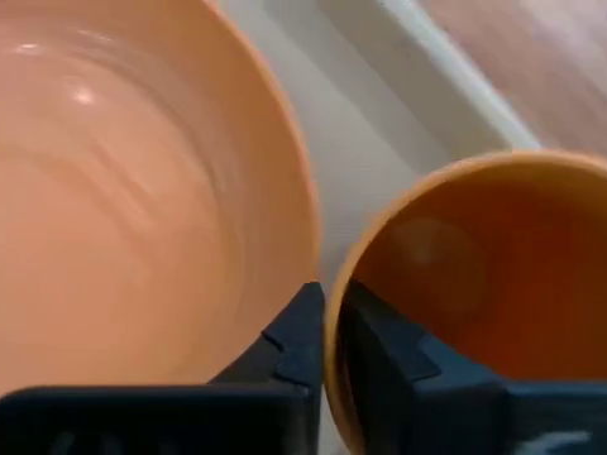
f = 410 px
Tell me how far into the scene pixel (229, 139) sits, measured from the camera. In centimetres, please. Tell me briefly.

16.5 centimetres or so.

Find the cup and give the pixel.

(506, 297)

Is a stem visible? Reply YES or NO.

NO

